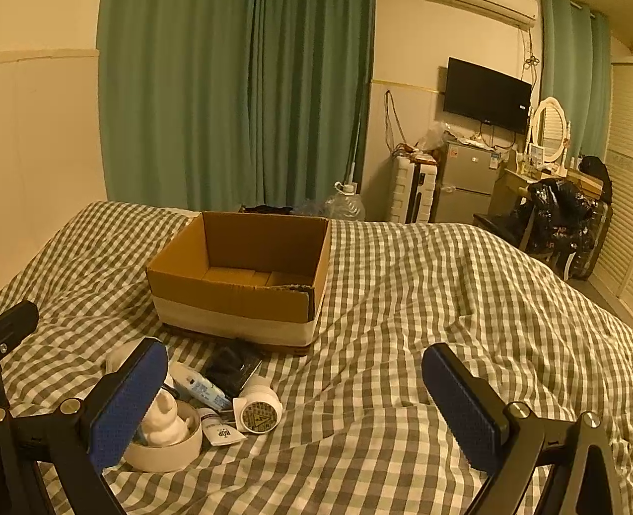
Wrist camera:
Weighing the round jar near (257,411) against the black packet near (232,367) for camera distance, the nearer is the round jar.
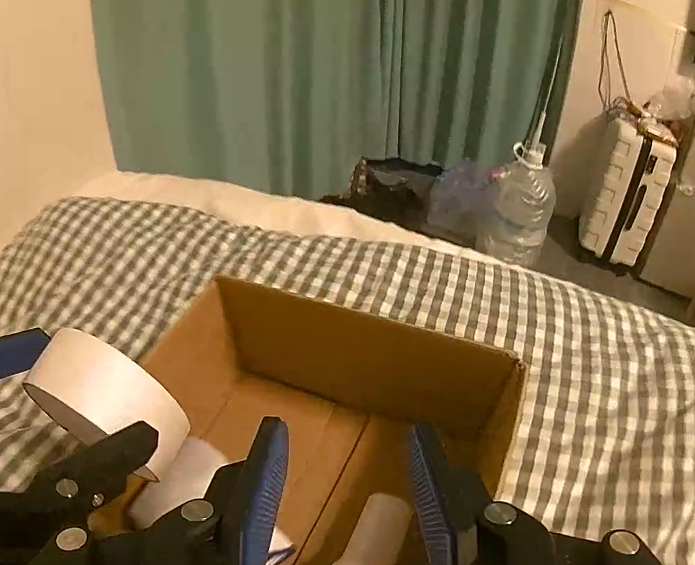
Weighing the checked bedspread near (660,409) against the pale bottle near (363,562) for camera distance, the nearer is the pale bottle.
